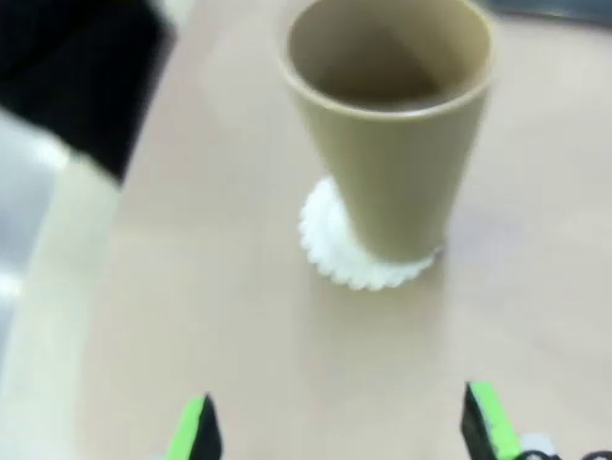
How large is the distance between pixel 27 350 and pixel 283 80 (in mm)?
1539

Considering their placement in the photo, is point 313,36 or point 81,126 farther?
point 81,126

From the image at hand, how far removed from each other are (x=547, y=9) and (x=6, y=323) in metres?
1.764

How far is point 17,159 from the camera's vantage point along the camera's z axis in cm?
163.8

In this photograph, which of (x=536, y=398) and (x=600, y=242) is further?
(x=600, y=242)

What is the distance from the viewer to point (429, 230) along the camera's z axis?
246mm

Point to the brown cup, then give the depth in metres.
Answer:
(392, 120), 0.144 metres

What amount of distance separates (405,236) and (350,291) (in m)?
0.063

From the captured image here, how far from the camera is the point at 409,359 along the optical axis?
265 mm

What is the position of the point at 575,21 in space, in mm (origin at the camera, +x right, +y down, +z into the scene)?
(274, -215, 366)

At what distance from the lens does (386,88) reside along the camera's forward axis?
9.34 inches

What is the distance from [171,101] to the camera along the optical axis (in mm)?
401

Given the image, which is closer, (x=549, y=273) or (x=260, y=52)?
(x=549, y=273)

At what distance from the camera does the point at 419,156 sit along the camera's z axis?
16.6cm

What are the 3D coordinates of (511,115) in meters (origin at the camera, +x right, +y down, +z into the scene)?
(0.164, -0.093, 0.327)

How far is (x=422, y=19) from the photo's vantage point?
186 millimetres

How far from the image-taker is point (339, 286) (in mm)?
294

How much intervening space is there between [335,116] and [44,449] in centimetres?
157.1
